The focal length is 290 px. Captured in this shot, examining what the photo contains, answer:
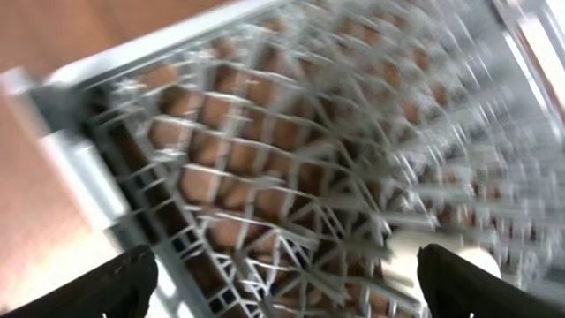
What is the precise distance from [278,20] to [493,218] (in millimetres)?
377

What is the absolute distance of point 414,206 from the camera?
13.70 inches

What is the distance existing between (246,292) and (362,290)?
13.3cm

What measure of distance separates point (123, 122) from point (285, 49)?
7.03 inches

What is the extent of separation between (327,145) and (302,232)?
0.099 m

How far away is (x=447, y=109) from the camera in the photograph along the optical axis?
1.214ft

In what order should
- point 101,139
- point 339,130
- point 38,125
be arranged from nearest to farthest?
point 38,125, point 101,139, point 339,130

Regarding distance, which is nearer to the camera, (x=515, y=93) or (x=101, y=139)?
(x=101, y=139)

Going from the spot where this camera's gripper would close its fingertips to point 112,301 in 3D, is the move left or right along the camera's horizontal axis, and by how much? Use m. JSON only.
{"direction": "left", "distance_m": 0.044}

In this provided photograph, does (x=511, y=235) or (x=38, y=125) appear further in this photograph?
(x=511, y=235)

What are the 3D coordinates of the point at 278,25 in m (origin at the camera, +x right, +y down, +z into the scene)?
(-0.006, -0.145, 0.312)

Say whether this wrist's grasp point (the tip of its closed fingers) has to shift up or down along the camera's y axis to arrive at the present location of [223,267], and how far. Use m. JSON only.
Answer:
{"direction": "down", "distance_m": 0.069}

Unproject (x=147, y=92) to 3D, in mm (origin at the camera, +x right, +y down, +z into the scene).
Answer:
(-127, -62, 266)

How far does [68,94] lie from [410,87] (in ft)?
1.165

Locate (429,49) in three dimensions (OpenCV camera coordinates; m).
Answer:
(0.188, -0.141, 0.366)

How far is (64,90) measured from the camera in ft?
0.724

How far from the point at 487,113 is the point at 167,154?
41.6cm

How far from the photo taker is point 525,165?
1.341ft

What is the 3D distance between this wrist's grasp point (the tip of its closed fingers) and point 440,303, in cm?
4.8

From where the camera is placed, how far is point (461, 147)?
0.376 meters

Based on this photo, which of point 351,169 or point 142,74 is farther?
point 351,169

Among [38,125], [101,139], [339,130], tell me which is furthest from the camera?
[339,130]

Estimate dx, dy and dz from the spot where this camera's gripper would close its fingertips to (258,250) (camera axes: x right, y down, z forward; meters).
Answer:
(-0.024, 0.058, 0.190)

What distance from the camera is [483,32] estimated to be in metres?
0.374

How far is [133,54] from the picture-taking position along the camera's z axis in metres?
0.250

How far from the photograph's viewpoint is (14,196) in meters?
0.234

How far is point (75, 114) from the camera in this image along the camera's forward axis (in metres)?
0.229
